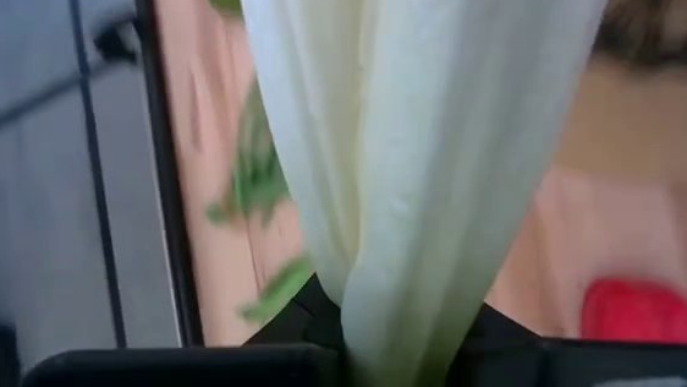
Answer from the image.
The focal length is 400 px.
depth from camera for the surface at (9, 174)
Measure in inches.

91.2 inches from the camera.

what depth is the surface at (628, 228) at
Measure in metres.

Looks like 0.312 metres.

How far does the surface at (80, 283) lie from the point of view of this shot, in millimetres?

Around 2028 millimetres.

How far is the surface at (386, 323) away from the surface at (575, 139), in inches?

Roughly 12.8 inches in a straight line.

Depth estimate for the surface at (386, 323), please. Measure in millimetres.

Roughly 67 millimetres from the viewpoint.

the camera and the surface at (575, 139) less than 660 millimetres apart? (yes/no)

Yes.

